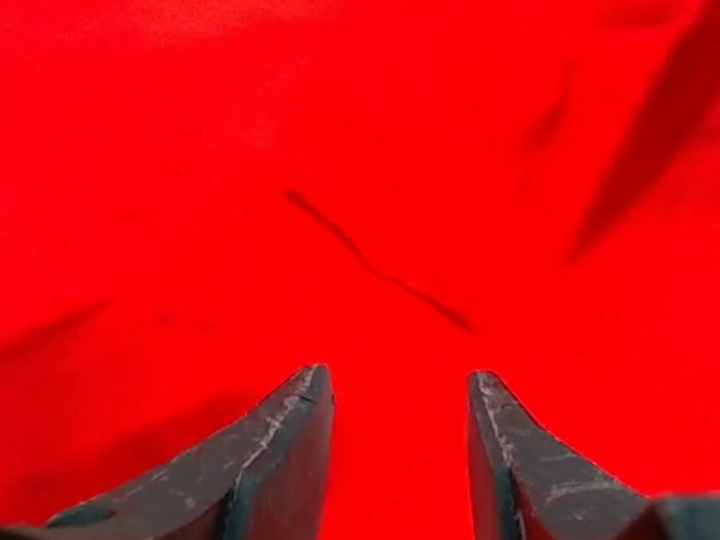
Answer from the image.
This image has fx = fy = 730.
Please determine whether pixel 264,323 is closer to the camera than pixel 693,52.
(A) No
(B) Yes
B
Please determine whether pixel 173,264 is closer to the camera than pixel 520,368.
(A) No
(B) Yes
B
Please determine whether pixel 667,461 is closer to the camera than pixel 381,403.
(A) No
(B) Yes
A
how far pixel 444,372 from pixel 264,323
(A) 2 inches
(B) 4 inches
A
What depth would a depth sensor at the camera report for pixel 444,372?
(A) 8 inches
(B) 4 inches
A
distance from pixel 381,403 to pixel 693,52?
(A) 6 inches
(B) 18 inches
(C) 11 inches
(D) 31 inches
A
